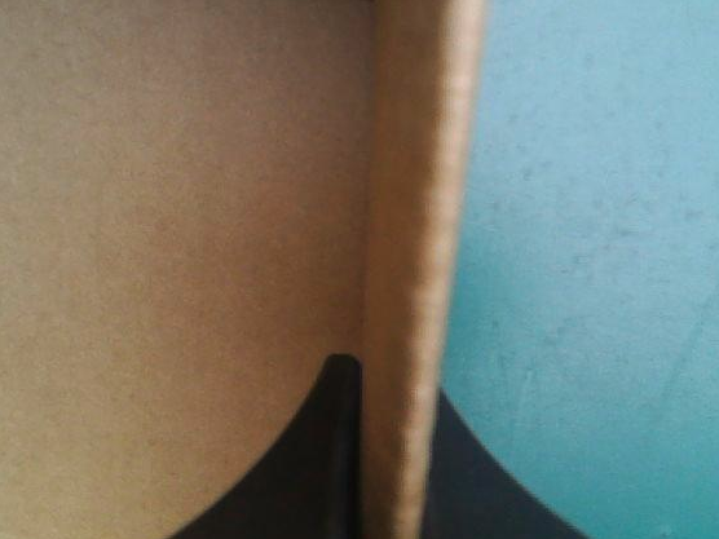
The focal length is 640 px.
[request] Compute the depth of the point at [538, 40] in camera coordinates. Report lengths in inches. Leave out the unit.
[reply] 7
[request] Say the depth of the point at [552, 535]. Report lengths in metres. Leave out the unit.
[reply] 0.07
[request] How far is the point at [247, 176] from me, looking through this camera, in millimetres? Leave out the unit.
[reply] 172
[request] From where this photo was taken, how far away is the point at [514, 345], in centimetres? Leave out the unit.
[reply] 20
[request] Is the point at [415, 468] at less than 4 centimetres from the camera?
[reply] No
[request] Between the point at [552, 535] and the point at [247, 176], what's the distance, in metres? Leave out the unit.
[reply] 0.13
